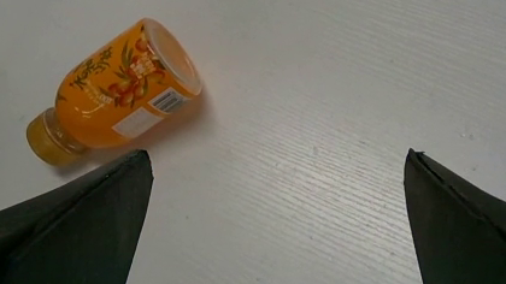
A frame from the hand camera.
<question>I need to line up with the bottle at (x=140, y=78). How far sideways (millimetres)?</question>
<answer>93 left</answer>
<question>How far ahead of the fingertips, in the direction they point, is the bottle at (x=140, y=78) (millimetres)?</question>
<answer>121</answer>
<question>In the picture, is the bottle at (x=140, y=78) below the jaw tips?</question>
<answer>no</answer>
